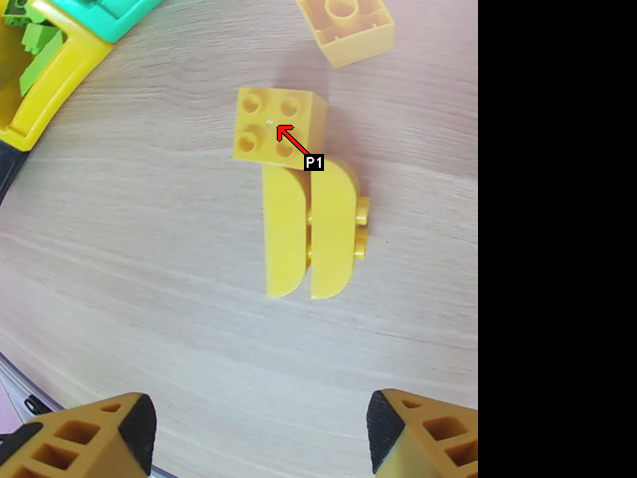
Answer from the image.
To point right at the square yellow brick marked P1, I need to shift 6 mm right and 70 mm up.
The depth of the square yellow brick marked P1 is 124 mm.
